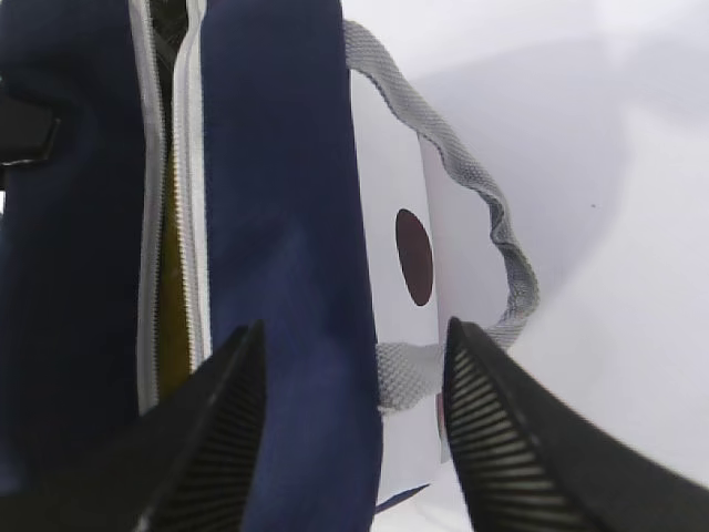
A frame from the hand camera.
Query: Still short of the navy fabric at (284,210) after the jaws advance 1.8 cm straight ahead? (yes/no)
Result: yes
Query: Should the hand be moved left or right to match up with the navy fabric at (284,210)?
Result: That's left.
